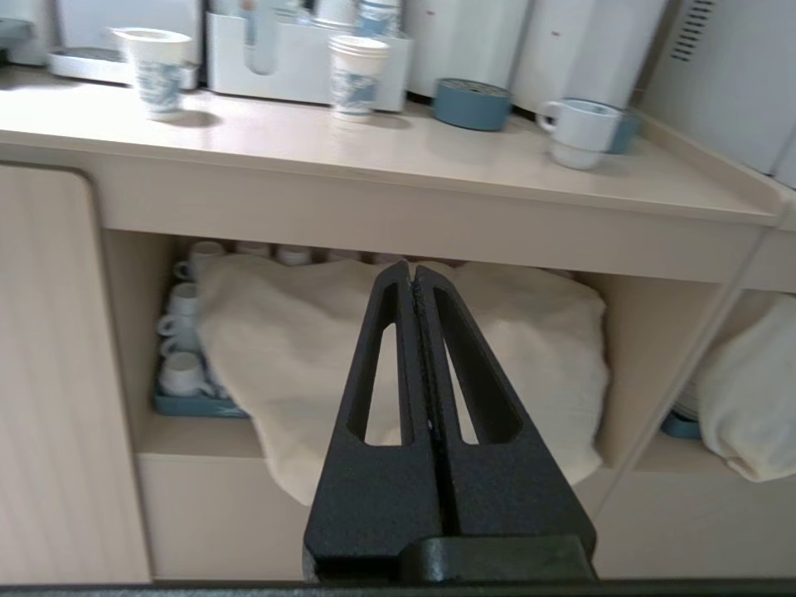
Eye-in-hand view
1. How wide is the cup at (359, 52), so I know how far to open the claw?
6.3 cm.
